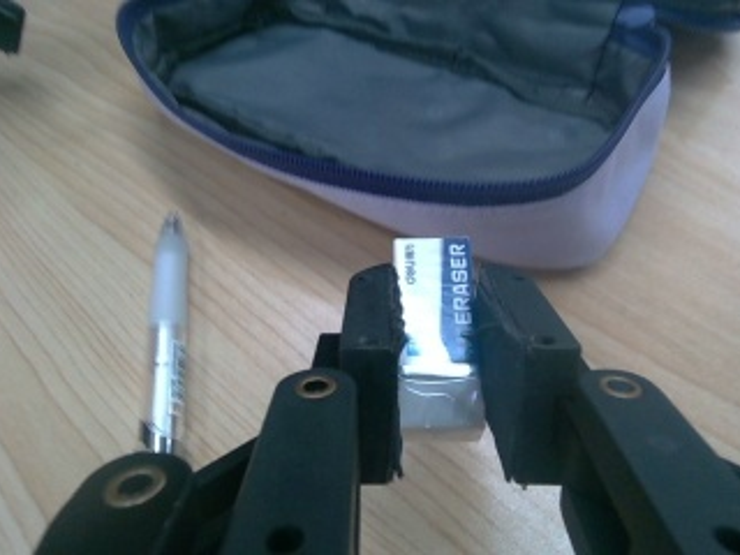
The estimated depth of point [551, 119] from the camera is 20.1 centimetres.
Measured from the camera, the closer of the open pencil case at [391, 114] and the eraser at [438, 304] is the eraser.
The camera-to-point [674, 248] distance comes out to 16.6 centimetres.
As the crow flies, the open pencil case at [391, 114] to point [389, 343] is 16.3 centimetres.
